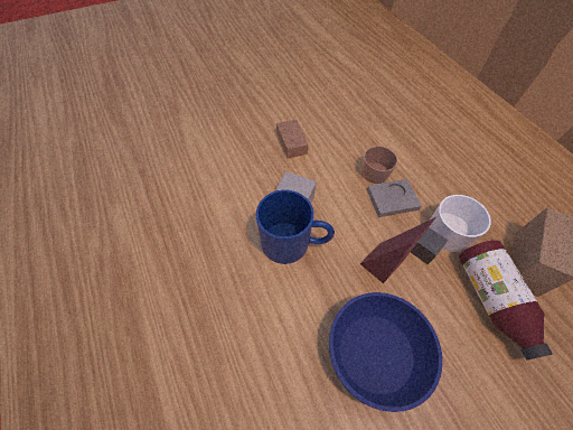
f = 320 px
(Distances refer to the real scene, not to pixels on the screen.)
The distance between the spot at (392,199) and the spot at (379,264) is 0.143 metres.
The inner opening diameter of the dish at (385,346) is 0.127 metres.
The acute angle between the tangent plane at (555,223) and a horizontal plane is 0 degrees.
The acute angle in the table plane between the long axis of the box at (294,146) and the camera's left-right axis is 73 degrees.
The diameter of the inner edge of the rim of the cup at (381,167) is 0.055 metres.
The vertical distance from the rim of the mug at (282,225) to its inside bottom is 0.085 metres.
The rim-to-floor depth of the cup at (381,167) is 0.038 metres.
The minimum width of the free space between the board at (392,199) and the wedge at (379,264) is 0.050 metres.
